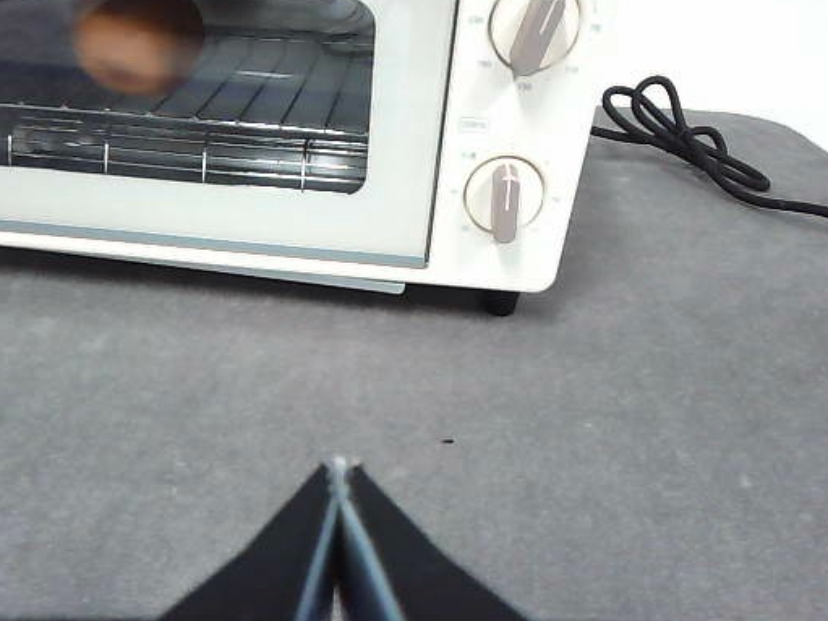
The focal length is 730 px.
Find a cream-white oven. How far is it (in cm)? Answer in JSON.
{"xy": [344, 119], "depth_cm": 33.3}
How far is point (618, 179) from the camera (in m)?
0.58
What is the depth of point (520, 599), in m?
0.25
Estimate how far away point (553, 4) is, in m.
0.28
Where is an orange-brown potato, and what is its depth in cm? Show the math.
Location: (140, 41)
Edge pixels: (75, 41), (201, 41)
Size in the image = 201 - 75 = 126 px
Real size ≈ 5.7 cm
Distance from the camera = focal length · real size / size in the image = 730 · 5.7 / 126 = 33.0 cm
